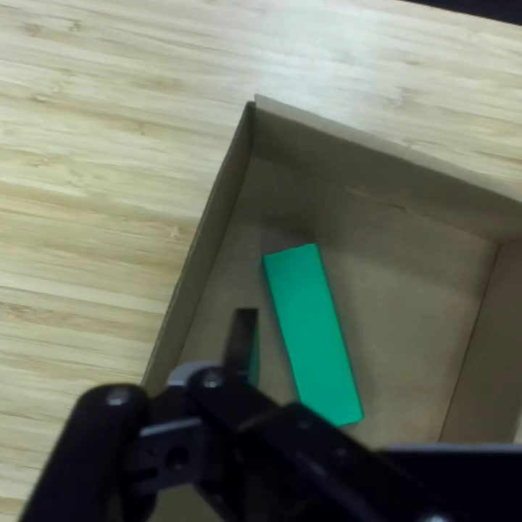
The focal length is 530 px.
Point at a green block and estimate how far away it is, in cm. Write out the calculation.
Pixel: (315, 336)
Edges: (285, 346), (341, 330)
Apparent span = sqrt((341 - 285)^2 + (346 - 330)^2) = 58 px
True span: about 2.8 cm
Depth = focal length * true span / apparent span = 530 * 2.8 / 58 = 25.6 cm
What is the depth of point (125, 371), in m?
0.266
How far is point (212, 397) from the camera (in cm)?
10.9
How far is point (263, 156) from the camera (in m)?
0.272
